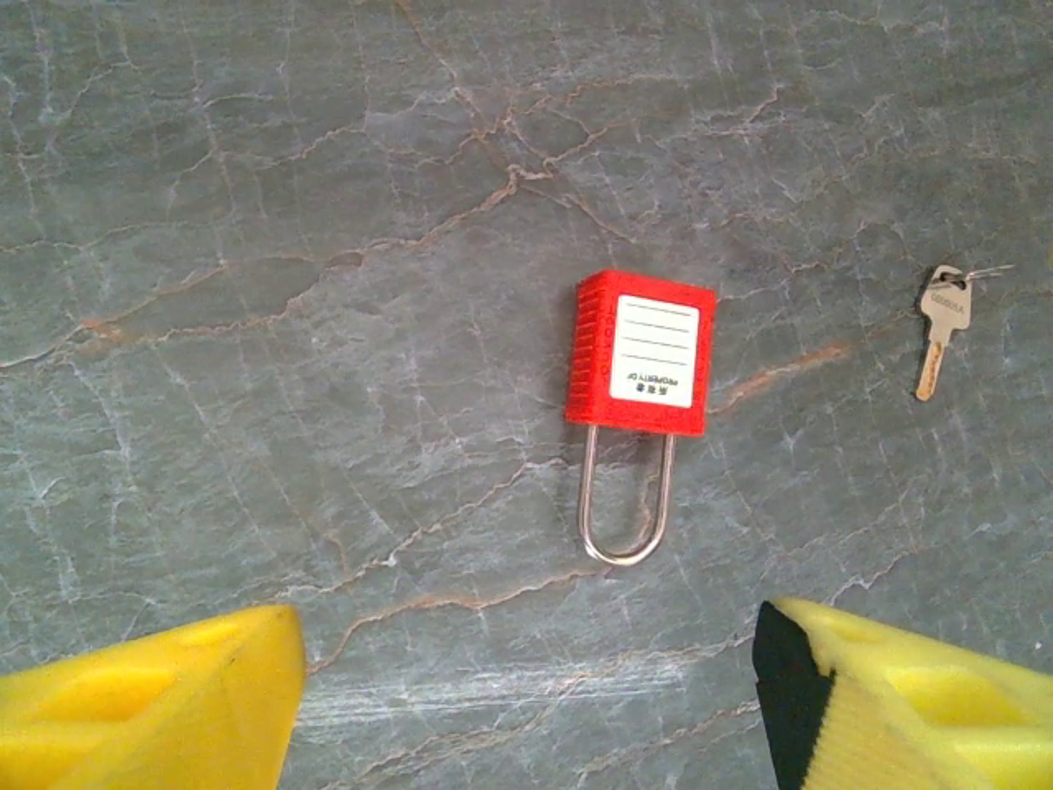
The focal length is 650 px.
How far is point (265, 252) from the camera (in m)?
0.178
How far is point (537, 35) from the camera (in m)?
0.203
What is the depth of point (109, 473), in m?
0.166
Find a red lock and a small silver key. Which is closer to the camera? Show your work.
Red lock: at (645, 328), depth: about 19.0 cm
Small silver key: at (945, 303), depth: about 24.8 cm
Comparison: 19.0 < 24.8
Answer: red lock
